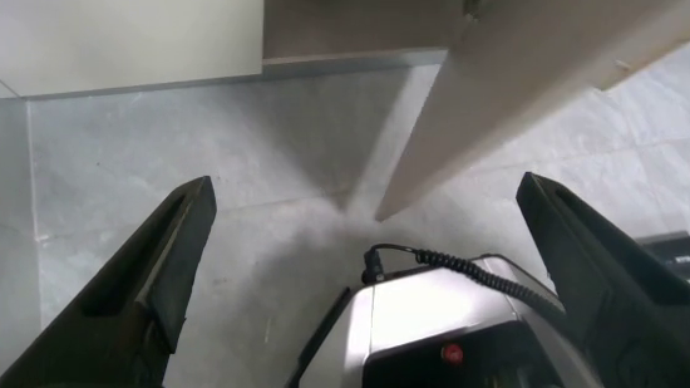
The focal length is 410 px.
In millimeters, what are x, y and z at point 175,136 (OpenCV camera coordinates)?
(-333, -112, 792)

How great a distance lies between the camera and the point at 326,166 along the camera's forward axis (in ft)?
2.78

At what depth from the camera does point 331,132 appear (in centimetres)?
86.9

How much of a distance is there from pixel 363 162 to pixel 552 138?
0.48 metres

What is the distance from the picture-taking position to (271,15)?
0.72 metres

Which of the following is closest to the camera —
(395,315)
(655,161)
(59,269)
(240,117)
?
(395,315)

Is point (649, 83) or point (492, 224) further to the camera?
point (649, 83)

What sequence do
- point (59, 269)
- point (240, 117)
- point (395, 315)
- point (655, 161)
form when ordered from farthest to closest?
point (655, 161) > point (240, 117) > point (59, 269) > point (395, 315)

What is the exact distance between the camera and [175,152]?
0.78 metres

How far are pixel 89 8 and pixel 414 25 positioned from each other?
53.6 cm

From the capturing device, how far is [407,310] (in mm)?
560

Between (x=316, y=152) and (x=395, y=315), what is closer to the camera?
(x=395, y=315)

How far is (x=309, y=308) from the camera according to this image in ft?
2.53

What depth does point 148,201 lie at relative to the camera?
74.6cm

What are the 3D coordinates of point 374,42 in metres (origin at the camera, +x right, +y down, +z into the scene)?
(0.051, -0.276, 0.754)

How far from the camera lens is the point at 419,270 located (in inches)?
22.47

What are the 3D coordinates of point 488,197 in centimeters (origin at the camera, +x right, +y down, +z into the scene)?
(31.4, 0.8, 91.1)

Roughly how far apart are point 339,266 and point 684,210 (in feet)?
2.89

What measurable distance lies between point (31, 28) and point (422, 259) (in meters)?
0.59

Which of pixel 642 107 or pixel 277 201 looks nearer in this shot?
pixel 277 201

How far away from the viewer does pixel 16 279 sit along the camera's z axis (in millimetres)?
617

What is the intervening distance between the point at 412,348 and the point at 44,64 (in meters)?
0.65

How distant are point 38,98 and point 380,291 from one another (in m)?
0.70
